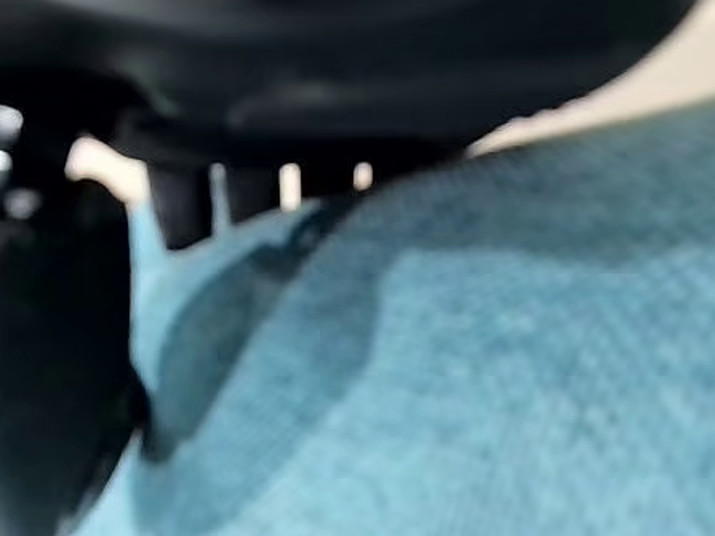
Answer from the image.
- the spot at pixel (69, 140) depth value: 64 mm.
- the spot at pixel (387, 338) depth value: 74 mm.
- the spot at pixel (637, 199) depth value: 65 mm.
- the spot at pixel (418, 354) depth value: 70 mm.
- the spot at pixel (149, 276) depth value: 113 mm.
- the spot at pixel (295, 168) depth value: 89 mm.
- measured depth of the spot at pixel (311, 29): 48 mm.
- distance from the spot at pixel (295, 168) to the spot at pixel (637, 199): 54 mm.
